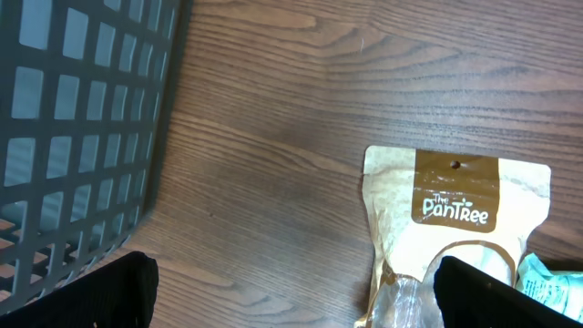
camera depth of the point at column 190, row 291 = 13.2 inches.
camera depth of the point at column 549, row 305 = 9.4 inches.
camera depth of the point at column 79, row 54 = 6.7 inches.
camera depth of the point at column 528, row 93 = 9.8 inches.
camera depth of the point at column 373, row 259 = 11.5 inches.
camera depth of the point at column 474, row 207 = 9.6 inches.
point-to-point distance the point at column 79, row 54–the point at column 474, row 207 = 11.9 inches.
